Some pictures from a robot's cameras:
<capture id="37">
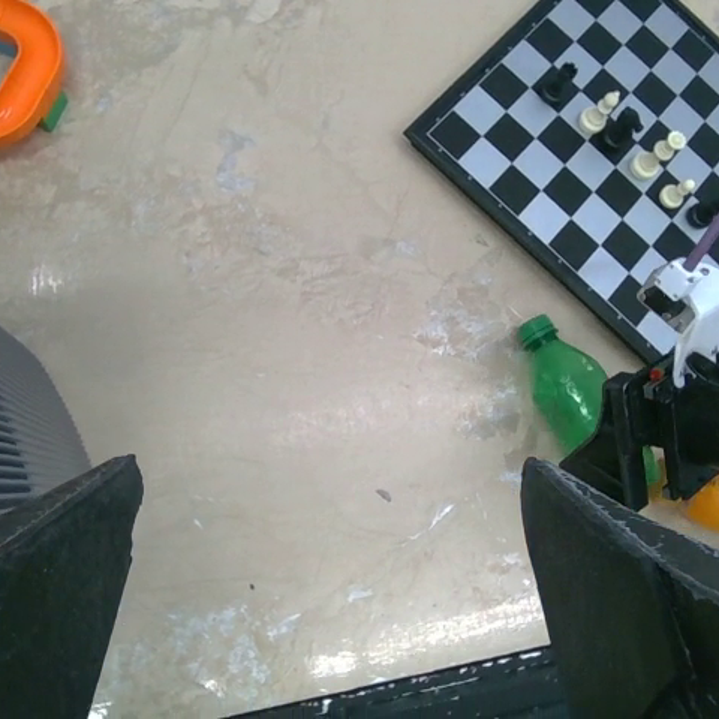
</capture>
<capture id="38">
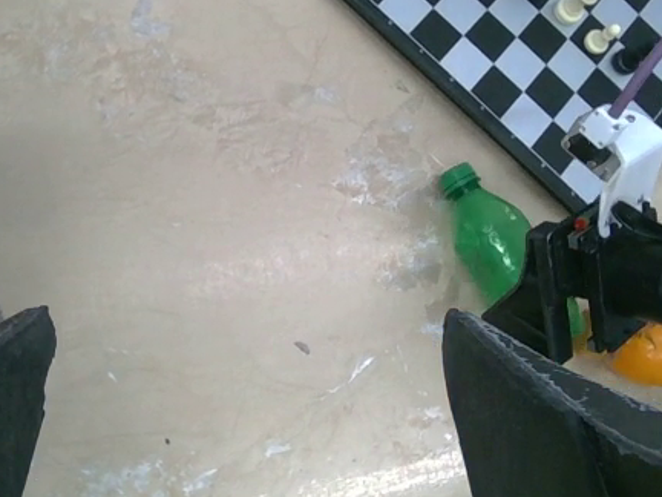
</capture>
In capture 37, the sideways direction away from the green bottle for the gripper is left.
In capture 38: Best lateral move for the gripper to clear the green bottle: left.
